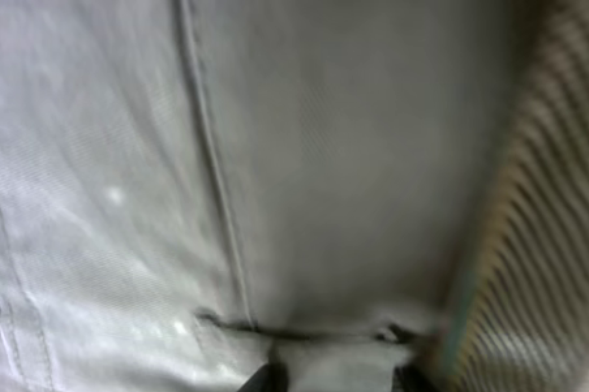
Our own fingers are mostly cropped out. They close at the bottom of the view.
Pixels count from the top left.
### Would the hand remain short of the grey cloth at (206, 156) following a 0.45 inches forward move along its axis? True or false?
True

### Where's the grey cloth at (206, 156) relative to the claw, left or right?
For the grey cloth at (206, 156), it's left.

